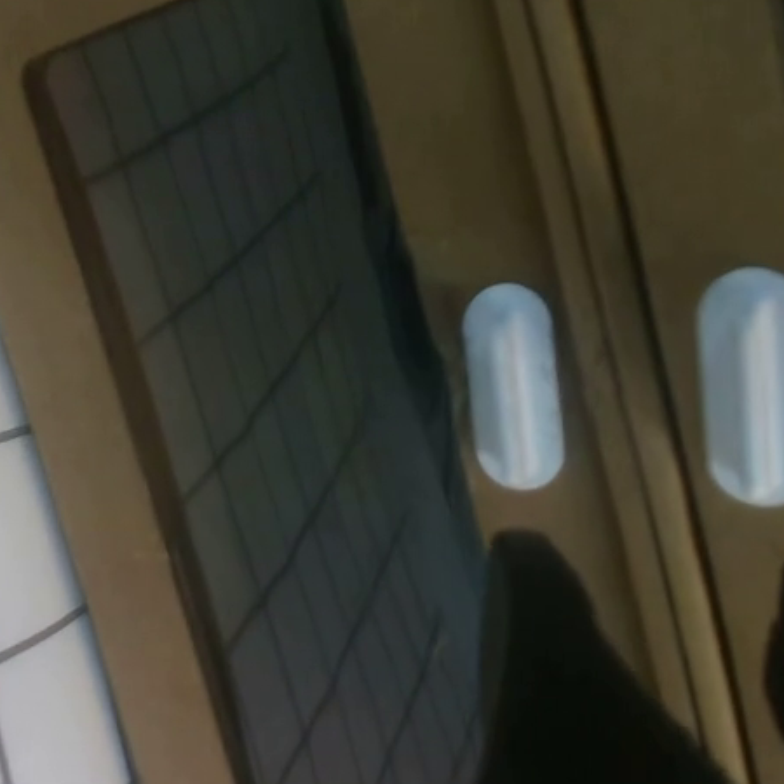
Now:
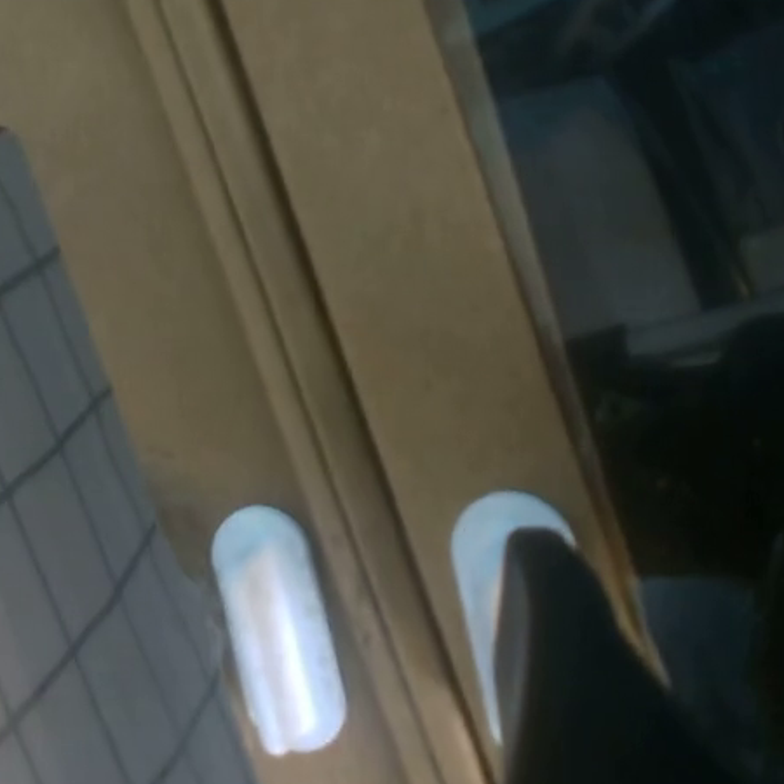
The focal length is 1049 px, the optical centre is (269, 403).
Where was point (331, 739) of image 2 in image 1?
[547, 482]
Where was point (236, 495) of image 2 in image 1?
[492, 274]
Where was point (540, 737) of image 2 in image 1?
on the gripper
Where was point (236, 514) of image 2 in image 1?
[490, 289]
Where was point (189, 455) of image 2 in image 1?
[454, 237]
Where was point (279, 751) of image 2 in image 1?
[502, 488]
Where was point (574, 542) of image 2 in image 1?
out of view
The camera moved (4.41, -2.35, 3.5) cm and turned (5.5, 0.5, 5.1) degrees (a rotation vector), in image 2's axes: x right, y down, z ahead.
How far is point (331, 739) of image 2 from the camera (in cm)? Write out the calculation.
In image 1: (547, 482)
Lens distortion: small
Corrected for the turn = (547, 482) rotated by (-5.5, -0.5, -5.1) degrees = (551, 559)
Disparity in x = 551 - 331 = 220 px
Pixels from centre = 551 - 269 = 282 px
Depth = (focal length × move right - pixels from centre × move ahead) / disparity = (1049 × 4.41 - 282 × 3.5) / 220 = (4626.09 - 987) / 220 = 3639.09 / 220 = 16.5 cm
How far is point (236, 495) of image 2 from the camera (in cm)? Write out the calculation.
In image 1: (492, 274)
Lens distortion: small
Corrected for the turn = (492, 274) rotated by (-5.5, -0.5, -5.1) degrees = (473, 357)
Disparity in x = 473 - 236 = 237 px
Pixels from centre = 473 - 269 = 204 px
Depth = (focal length × move right - pixels from centre × move ahead) / disparity = (1049 × 4.41 - 204 × 3.5) / 237 = (4626.09 - 714) / 237 = 3912.09 / 237 = 16.5 cm
